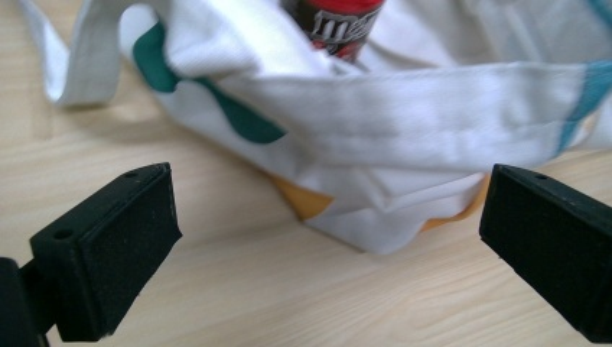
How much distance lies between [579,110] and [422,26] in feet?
0.544

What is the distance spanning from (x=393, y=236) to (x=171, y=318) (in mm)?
124

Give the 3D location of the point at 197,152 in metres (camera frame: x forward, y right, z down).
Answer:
(0.186, -0.065, -0.013)

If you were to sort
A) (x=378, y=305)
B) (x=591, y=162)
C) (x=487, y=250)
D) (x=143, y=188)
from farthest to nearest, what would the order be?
(x=591, y=162), (x=487, y=250), (x=378, y=305), (x=143, y=188)

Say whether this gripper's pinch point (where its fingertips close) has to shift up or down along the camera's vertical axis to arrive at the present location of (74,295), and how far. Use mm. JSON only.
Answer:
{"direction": "down", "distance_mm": 20}

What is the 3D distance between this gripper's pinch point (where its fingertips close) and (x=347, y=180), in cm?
4.2

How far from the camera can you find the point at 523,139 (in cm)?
12.3

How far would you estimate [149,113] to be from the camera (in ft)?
0.616

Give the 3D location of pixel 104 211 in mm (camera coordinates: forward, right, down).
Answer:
(64, -41, 8)

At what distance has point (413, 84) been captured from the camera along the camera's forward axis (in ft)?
0.369

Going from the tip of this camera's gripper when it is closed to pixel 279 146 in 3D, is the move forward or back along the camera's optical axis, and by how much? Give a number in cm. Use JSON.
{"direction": "forward", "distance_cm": 4.9}

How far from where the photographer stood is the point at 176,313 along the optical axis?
156mm

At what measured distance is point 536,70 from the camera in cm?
11.0

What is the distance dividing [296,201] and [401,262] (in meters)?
0.075

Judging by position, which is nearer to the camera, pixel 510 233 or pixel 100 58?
pixel 510 233

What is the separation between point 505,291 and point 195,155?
212 mm

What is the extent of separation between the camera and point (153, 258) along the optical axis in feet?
0.248

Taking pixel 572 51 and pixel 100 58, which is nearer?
pixel 100 58

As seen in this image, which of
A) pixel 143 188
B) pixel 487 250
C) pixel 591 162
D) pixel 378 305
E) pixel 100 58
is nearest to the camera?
pixel 143 188

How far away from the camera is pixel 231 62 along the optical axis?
104 mm

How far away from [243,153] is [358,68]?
0.350 feet

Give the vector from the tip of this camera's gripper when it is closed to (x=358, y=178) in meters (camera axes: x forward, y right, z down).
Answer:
(0.037, 0.015, 0.000)

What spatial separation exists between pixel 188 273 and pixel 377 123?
0.122 metres

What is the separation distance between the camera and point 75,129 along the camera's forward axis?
17.5 centimetres

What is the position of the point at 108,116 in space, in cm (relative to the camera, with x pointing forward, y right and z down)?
(18.2, -11.5, -3.4)

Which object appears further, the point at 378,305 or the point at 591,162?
the point at 591,162

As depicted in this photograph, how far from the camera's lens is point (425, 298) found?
186 millimetres
